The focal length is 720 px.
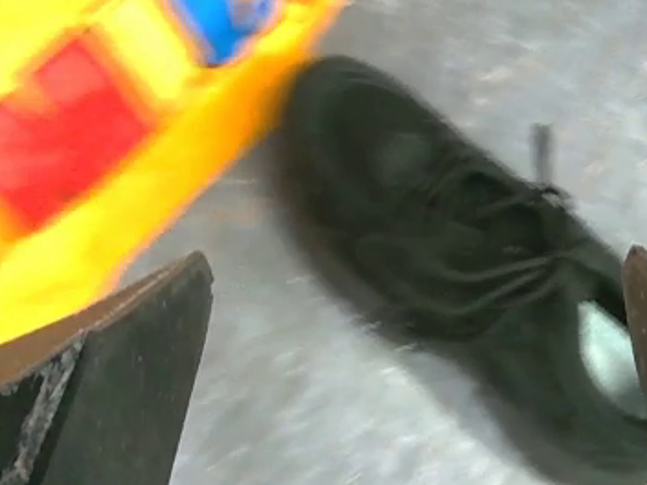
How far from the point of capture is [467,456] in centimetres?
39.6

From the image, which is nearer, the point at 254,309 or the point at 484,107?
the point at 254,309

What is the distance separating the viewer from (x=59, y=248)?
0.35 metres

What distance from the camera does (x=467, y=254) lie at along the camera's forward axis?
336mm

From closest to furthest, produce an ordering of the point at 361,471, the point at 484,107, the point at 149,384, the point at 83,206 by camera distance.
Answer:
1. the point at 149,384
2. the point at 83,206
3. the point at 361,471
4. the point at 484,107

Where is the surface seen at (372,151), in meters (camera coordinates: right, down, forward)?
(0.024, -0.044, 0.349)

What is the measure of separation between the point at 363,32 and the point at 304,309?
168 millimetres

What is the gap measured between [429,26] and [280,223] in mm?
155

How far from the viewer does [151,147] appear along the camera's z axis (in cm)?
36.1

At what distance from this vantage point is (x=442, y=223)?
338mm

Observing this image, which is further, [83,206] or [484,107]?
[484,107]

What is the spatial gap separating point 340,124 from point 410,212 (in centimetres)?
5.5

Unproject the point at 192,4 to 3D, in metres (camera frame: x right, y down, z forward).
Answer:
(-0.058, -0.106, 0.323)

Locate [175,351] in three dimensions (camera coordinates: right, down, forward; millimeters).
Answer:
(-26, 19, 134)

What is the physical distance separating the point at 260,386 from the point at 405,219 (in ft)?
0.38

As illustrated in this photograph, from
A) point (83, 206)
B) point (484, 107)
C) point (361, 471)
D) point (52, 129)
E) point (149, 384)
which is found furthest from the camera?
point (484, 107)

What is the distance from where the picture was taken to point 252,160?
0.40m

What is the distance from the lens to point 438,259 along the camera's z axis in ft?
1.13

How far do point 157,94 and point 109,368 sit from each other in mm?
248

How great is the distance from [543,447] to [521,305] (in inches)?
4.17

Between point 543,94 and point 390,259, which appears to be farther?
point 543,94

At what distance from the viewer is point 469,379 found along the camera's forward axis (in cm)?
40.2

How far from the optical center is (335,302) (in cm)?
39.7
